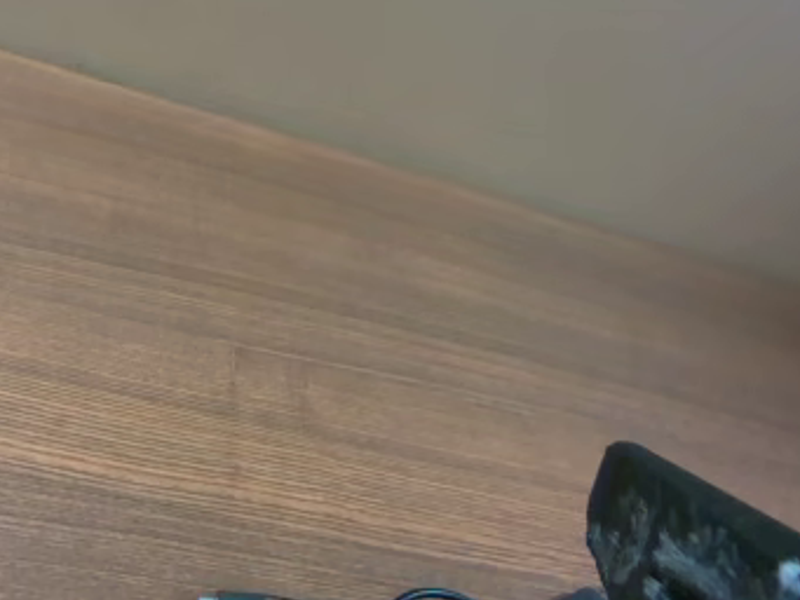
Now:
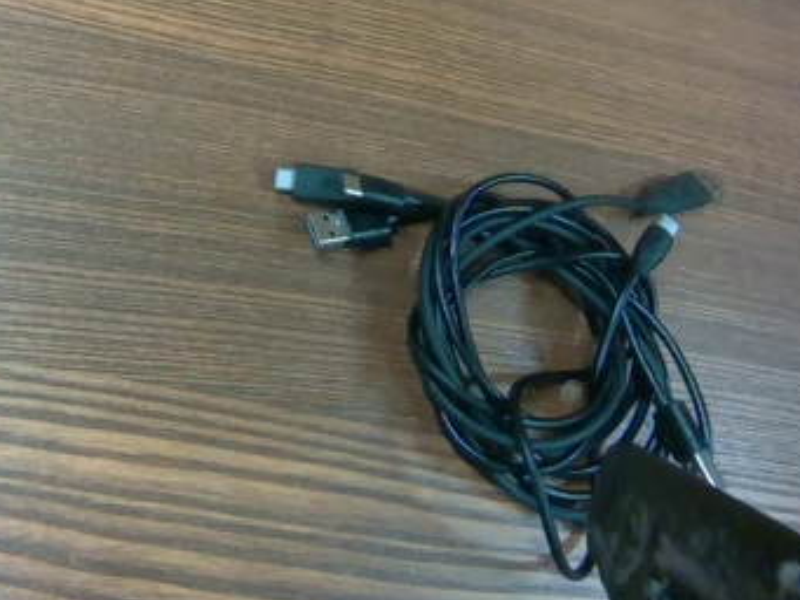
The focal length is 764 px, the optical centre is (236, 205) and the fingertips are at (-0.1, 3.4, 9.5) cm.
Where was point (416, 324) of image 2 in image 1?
out of view
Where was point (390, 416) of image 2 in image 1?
out of view
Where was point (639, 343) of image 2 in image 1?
out of view
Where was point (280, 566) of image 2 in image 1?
out of view
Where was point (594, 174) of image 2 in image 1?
[502, 595]
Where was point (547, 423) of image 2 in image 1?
out of view
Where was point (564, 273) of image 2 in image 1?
out of view
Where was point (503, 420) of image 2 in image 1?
out of view
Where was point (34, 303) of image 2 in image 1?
out of view
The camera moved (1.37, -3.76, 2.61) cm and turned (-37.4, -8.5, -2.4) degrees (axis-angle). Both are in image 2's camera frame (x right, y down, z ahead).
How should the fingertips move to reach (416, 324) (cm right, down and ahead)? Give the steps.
Match in image 1: out of view, so can't triangulate
Depth ≈ 25.1 cm
Right of the camera = (x − centre x) × depth ÷ focal length = (416 − 236) × 25.1 ÷ 764 = 5.9 cm
Down from the camera = (y − centre y) × depth ÷ focal length = (324 − 205) × 25.1 ÷ 764 = 3.9 cm
Offset = (right, down, depth) − fingertips = (5.9, 3.9, 25.1) − (-0.1, 3.4, 9.5) = (6.0, 0.5, 15.6) cm
Would closing now pinch that exact spot? no
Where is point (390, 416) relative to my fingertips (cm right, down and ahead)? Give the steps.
Match in image 1: out of view, so can't triangulate
Depth ≈ 24.7 cm
Right of the camera = (x − centre x) × depth ÷ focal length = (390 − 236) × 24.7 ÷ 764 = 5.0 cm
Down from the camera = (y − centre y) × depth ÷ focal length = (416 − 205) × 24.7 ÷ 764 = 6.8 cm
Offset = (right, down, depth) − fingertips = (5.0, 6.8, 24.7) − (-0.1, 3.4, 9.5) = (5.1, 3.4, 15.2) cm
Would closing now pinch that exact spot? no
